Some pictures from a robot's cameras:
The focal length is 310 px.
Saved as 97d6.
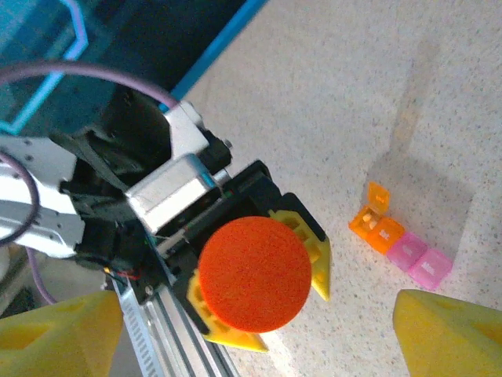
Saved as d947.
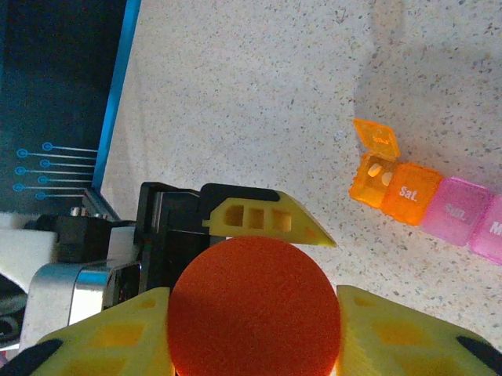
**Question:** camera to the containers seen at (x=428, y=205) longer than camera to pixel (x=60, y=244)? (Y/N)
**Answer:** Y.

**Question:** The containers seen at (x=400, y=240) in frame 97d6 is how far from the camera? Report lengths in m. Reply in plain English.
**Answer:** The range from the camera to the containers seen at (x=400, y=240) in frame 97d6 is 0.345 m.

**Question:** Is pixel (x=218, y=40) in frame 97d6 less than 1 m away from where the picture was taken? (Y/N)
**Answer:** Y.

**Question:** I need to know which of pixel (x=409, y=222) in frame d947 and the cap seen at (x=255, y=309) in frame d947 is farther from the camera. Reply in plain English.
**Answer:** Between pixel (x=409, y=222) in frame d947 and the cap seen at (x=255, y=309) in frame d947, the object deeper in the scene is pixel (x=409, y=222) in frame d947.

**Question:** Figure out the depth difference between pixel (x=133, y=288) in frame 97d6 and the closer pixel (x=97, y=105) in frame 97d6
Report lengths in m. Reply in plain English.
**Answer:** Pixel (x=133, y=288) in frame 97d6 is farther from the camera than pixel (x=97, y=105) in frame 97d6 by 0.360 m.

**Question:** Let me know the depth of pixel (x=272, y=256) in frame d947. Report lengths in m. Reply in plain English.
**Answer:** The camera sees pixel (x=272, y=256) in frame d947 at a depth of 0.082 m.

